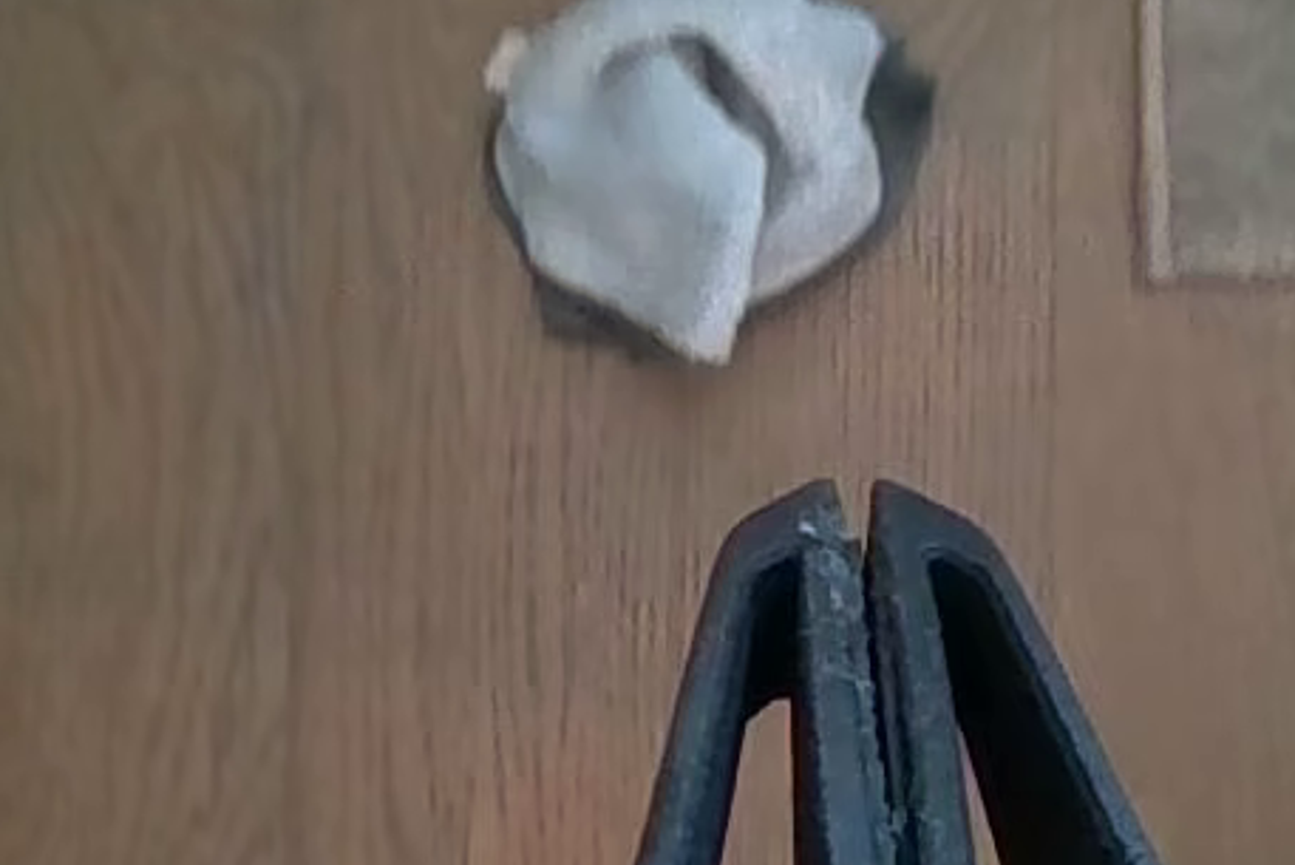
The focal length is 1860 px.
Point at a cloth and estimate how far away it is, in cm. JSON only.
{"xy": [687, 160], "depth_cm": 55.5}
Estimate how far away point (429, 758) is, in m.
0.615
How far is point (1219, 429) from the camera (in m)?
0.620
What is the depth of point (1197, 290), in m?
0.620
